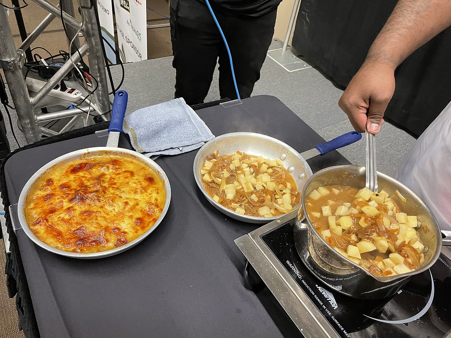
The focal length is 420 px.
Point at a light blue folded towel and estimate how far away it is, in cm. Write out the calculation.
Pixel: (166, 129)
Edges: (122, 129), (209, 130)
Apparent span = √((209 - 122)² + (130 - 129)²) = 87 px
Physical span ≈ 19.8 cm
Depth = focal length × physical span / apparent span = 420 × 19.8 / 87 = 95.6 cm
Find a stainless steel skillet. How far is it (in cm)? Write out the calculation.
Pixel: (95, 152)
Edges: (46, 249), (127, 94)
Apparent span = √((127 - 46)² + (249 - 94)²) = 175 px
Physical span ≈ 35.1 cm
Depth = focal length × physical span / apparent span = 420 × 35.1 / 175 = 84.2 cm
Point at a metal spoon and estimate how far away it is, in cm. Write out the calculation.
Pixel: (371, 162)
Edges: (367, 130), (372, 191)
Apparent span = √((372 - 367)² + (191 - 130)²) = 61 px
Physical span ≈ 10.5 cm
Depth = focal length × physical span / apparent span = 420 × 10.5 / 61 = 72.3 cm
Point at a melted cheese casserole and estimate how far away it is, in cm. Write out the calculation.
Pixel: (95, 202)
Edges: (26, 216), (164, 190)
Apparent span = √((164 - 26)² + (216 - 190)²) = 140 px
Physical span ≈ 25.8 cm
Depth = focal length × physical span / apparent span = 420 × 25.8 / 140 = 77.4 cm
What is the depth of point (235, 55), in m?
1.41
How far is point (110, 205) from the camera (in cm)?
77.4
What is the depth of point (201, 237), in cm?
77.5
